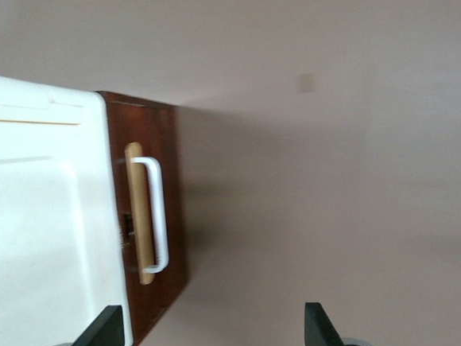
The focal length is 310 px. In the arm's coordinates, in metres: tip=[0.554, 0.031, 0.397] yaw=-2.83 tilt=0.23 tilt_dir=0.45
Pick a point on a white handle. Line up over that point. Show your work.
White handle: pixel (152, 165)
Going straight down, the gripper lands at: (278, 181)
Offset right in the picture: about -0.159 m
Offset up in the picture: about 0.043 m
Picture right, in the arm's axes = (cos(yaw), sin(yaw)) = (cos(-2.83), sin(-2.83)) = (-0.952, -0.307)
Picture up, in the arm's axes = (-sin(yaw), cos(yaw)) = (0.307, -0.952)
Move = offset right * picture right + offset up * picture up = -0.159 * (-0.952, -0.307) + 0.043 * (0.307, -0.952) = (0.165, 0.008) m
Goal = tip + move = (0.554, 0.031) + (0.165, 0.008) = (0.719, 0.039) m
Length of the move = sqrt(0.165^2 + 0.008^2) = 0.165 m
Lined up before the move (within 0.02 m)? 0.165 >= 0.02, so no
